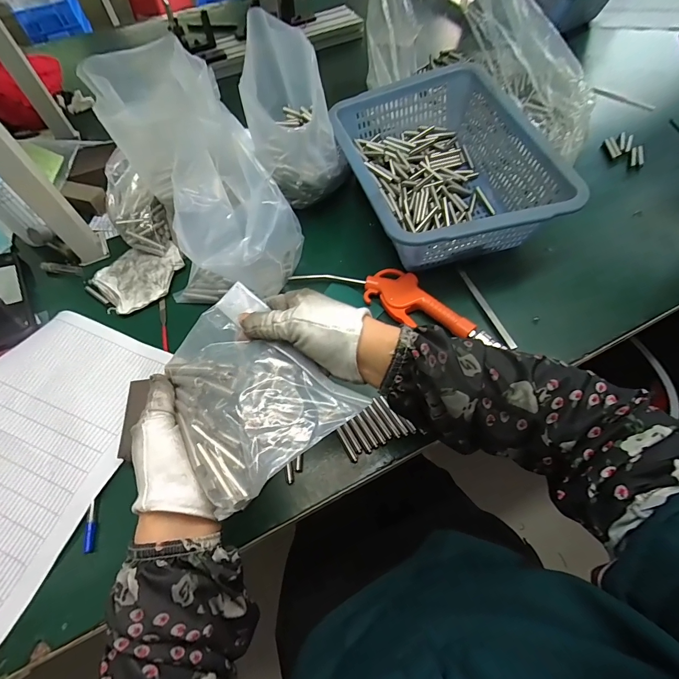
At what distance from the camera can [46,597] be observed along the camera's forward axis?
313 millimetres

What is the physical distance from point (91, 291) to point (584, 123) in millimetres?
750

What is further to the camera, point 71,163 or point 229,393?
point 71,163

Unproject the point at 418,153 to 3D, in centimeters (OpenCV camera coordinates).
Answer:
(12.3, -28.8, 55.5)

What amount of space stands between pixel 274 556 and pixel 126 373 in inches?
13.03

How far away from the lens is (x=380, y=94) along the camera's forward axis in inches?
20.94

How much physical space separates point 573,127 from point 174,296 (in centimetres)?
61.8

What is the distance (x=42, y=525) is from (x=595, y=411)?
0.482m

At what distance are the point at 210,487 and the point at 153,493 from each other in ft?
0.115

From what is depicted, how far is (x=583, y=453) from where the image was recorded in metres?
0.243

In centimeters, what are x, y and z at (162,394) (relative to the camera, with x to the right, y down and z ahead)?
(-13.7, 4.2, 27.7)

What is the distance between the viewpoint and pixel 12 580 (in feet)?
1.052

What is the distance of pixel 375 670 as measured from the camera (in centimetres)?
26.2

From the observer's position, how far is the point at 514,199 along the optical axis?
1.593 ft

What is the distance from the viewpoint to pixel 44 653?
297 mm

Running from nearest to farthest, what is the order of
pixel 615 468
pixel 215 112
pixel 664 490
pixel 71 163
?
pixel 664 490, pixel 615 468, pixel 215 112, pixel 71 163

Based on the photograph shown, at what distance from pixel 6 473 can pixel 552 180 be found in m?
0.673

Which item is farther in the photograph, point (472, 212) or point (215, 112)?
point (472, 212)

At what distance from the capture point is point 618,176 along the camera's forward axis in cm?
58.7

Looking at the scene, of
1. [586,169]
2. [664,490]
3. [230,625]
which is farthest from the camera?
[586,169]

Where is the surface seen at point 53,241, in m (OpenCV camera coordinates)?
(-0.410, -0.140, 0.514)

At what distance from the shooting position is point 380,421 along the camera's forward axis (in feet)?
1.205

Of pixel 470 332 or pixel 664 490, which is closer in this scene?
pixel 664 490
